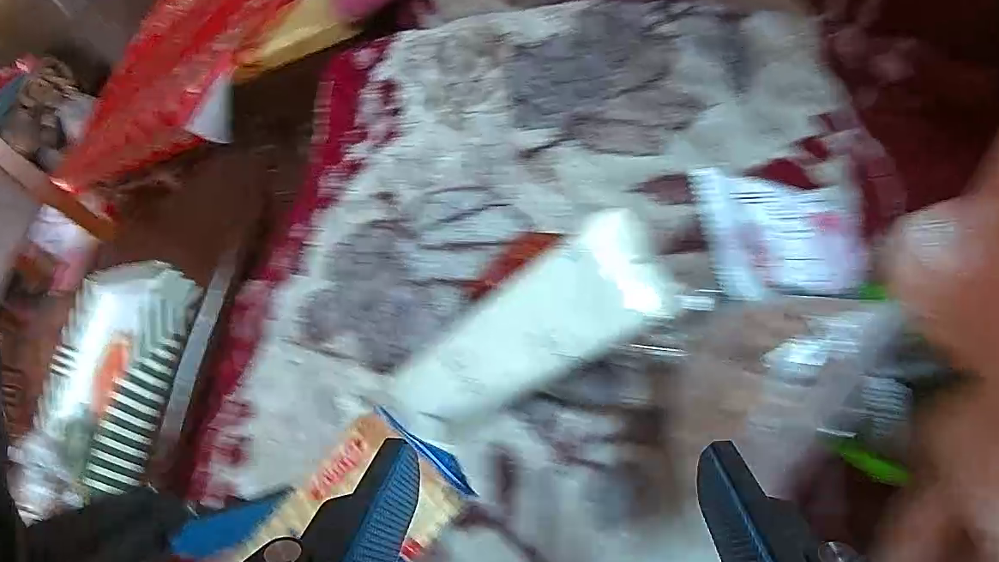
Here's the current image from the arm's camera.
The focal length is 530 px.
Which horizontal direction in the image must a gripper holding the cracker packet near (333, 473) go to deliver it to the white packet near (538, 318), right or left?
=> right
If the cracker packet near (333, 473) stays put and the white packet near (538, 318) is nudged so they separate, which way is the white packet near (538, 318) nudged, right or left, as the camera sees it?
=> right
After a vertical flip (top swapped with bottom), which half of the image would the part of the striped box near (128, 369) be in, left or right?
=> left
